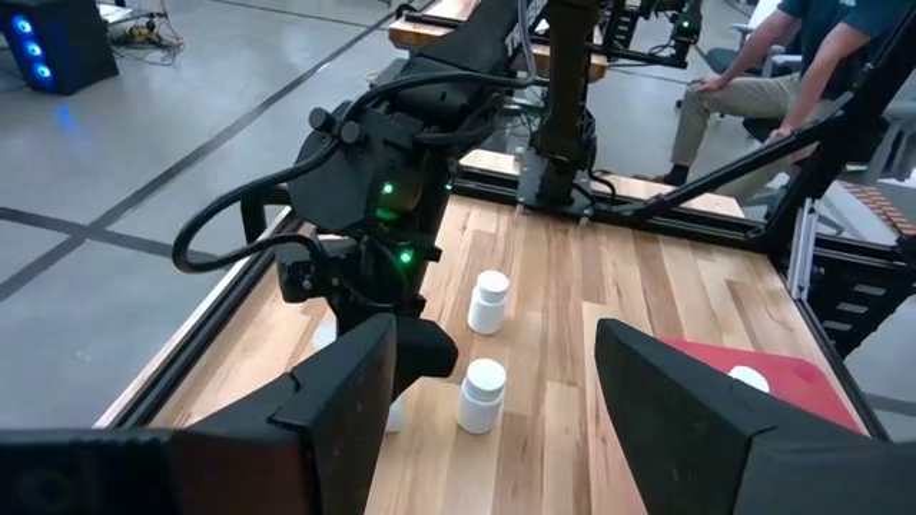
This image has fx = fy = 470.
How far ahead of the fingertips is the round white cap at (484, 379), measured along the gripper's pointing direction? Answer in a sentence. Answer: It's 26 centimetres.
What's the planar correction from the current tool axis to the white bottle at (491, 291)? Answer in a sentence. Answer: It's 2 centimetres right and 15 centimetres down in the gripper's frame.
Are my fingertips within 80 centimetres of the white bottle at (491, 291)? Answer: Yes
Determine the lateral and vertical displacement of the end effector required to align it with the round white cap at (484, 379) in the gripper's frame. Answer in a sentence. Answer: Move 1 centimetre right and 19 centimetres down.
